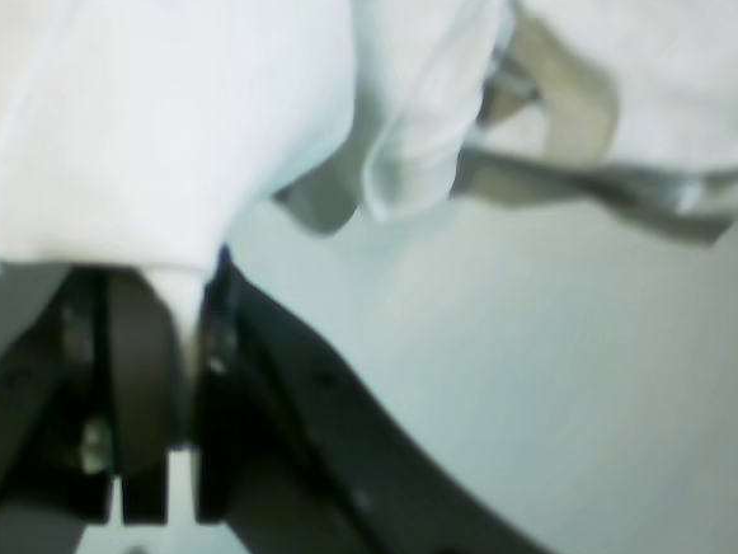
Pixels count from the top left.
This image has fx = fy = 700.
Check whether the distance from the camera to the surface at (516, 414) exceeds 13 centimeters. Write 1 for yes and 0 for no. 1
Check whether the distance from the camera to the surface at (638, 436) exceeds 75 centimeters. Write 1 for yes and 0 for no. 0
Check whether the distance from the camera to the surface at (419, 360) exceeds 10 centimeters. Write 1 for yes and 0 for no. 1
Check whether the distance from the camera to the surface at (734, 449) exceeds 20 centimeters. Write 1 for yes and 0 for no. 1
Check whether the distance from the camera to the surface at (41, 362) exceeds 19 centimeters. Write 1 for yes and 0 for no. 0
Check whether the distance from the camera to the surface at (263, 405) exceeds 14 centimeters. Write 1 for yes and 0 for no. 0
